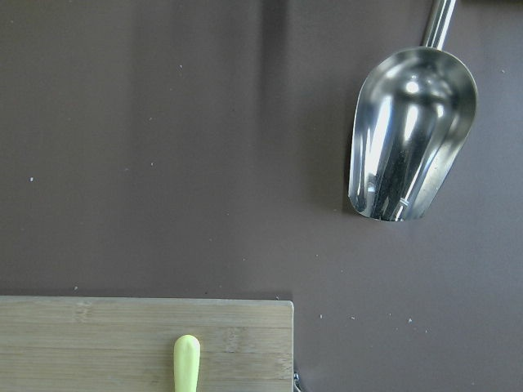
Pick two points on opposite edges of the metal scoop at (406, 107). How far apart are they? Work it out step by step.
Real size ≈ 9.4 cm
Opposite edges: (359, 98), (472, 121)
Apparent size = √((472 - 359)² + (121 - 98)²) = 115 px
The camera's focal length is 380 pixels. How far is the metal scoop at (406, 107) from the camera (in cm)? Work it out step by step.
Depth = focal length × real size / apparent size = 380 × 9.4 / 115 = 31.1 cm
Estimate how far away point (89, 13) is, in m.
0.36
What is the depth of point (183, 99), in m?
0.35
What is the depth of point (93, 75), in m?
0.36
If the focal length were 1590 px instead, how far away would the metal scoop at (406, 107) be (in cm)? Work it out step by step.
Depth = focal length × real size / apparent size = 1590 × 9.4 / 115 = 130.0 cm
